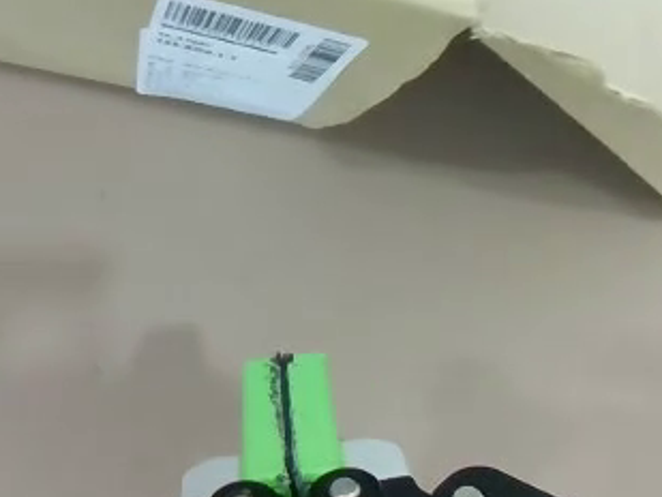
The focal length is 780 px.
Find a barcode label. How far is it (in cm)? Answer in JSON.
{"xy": [251, 46], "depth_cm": 18.8}
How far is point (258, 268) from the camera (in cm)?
26.0
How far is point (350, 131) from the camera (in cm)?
27.5
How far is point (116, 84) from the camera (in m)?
0.251
